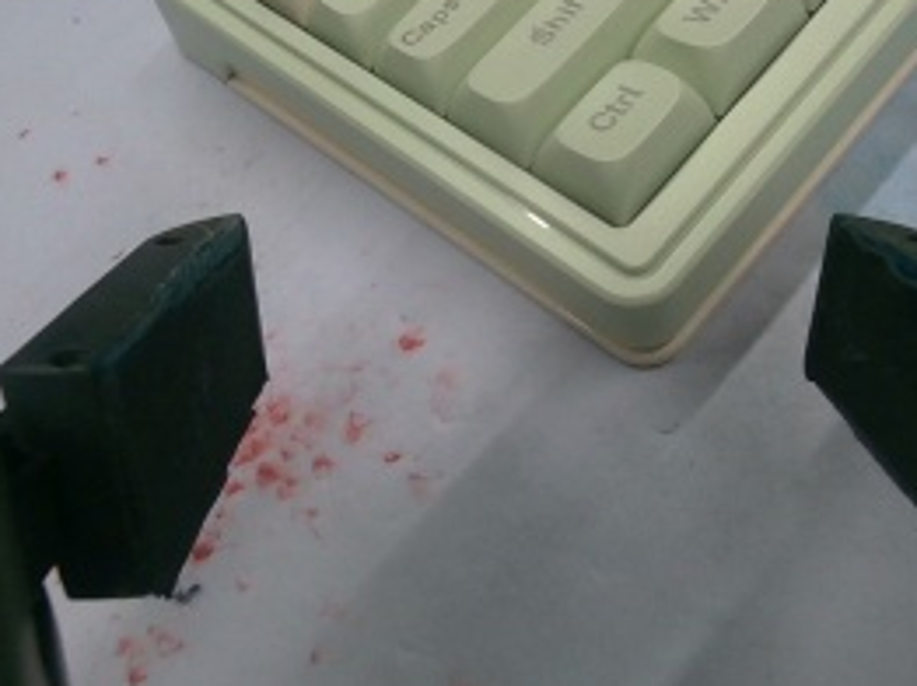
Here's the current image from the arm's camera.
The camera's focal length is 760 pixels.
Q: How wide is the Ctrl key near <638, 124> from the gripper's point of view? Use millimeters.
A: ~22 mm
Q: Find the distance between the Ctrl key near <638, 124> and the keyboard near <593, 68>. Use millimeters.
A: ~15 mm
